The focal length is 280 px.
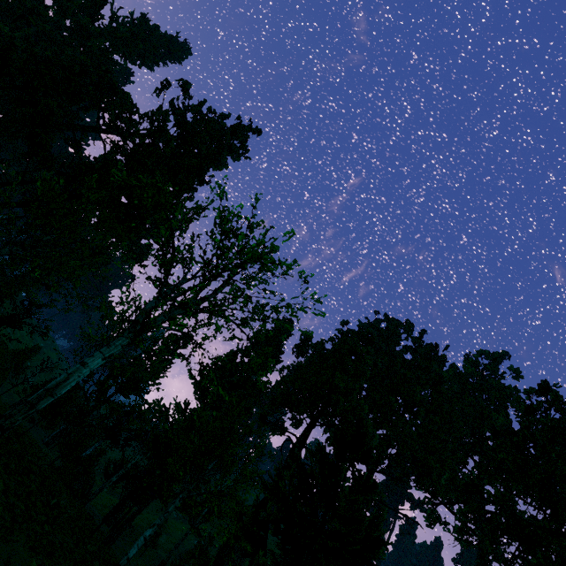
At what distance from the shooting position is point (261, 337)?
25.3 meters

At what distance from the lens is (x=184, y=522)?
52781 mm

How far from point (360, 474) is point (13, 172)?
50.6 meters

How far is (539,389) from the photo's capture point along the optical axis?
30453 millimetres

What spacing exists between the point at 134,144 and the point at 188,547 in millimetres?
58472

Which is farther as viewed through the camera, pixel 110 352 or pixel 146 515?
pixel 146 515

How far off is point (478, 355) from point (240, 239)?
61.3m

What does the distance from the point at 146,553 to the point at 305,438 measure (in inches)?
1431

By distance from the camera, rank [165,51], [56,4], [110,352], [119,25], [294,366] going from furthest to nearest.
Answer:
[165,51] > [119,25] > [56,4] > [294,366] > [110,352]

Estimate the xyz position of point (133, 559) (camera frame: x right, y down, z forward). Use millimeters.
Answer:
(-15797, 29297, 30000)

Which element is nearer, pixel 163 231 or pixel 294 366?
pixel 163 231

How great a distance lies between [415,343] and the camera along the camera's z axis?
48812 millimetres

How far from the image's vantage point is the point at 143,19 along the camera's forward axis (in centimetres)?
6575

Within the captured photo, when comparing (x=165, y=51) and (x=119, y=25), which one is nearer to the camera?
(x=119, y=25)

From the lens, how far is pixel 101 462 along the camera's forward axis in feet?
192

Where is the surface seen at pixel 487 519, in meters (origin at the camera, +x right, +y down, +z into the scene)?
(16.96, 19.59, 23.44)

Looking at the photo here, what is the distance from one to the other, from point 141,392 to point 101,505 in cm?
1659

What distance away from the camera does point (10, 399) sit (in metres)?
43.2

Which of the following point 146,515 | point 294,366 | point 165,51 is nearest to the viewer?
point 294,366

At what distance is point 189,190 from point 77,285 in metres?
18.1

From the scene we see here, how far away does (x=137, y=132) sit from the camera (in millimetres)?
28594

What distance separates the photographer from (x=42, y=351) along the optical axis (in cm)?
7256

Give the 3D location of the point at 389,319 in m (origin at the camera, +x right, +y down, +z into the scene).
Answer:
(22.59, 7.78, 60.00)
